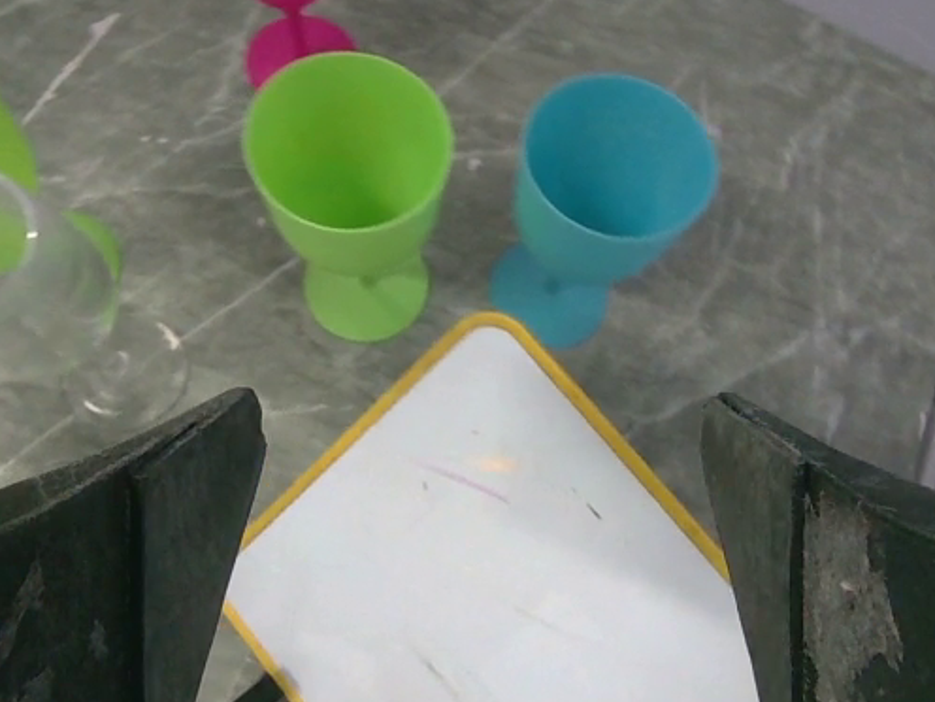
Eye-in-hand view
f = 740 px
Prompt: If a perception system reported the lime green goblet at x=347, y=133's side relative to the gripper in the camera view without error, which side would it report, left or right?
Response: left

Prompt: Is the gripper's horizontal pixel coordinate larger or smaller than the lime green goblet at x=347, y=133's, when x is measured from the right edge of the camera image?
Response: smaller

